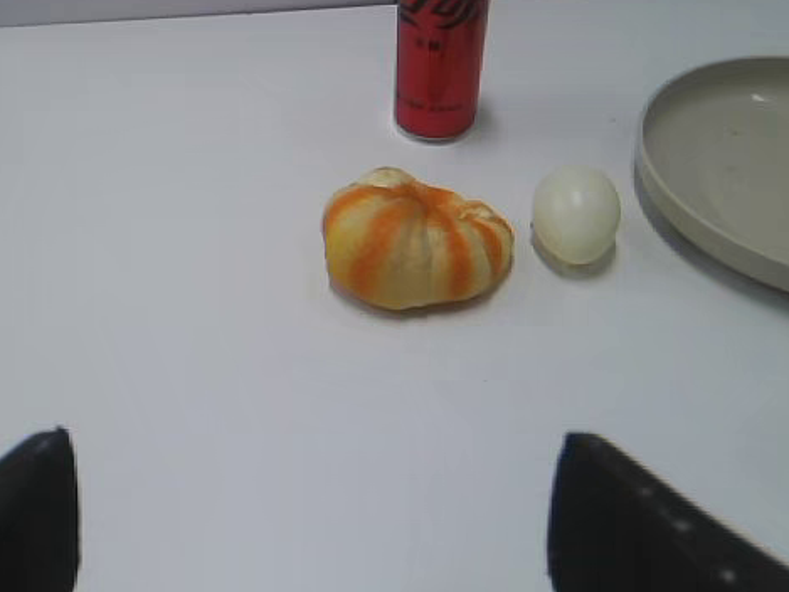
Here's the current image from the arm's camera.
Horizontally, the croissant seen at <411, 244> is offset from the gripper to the right.
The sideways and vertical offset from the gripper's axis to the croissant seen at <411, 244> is 5.2 cm right and 5.5 cm down.
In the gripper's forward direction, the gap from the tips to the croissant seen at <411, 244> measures 28.5 cm.
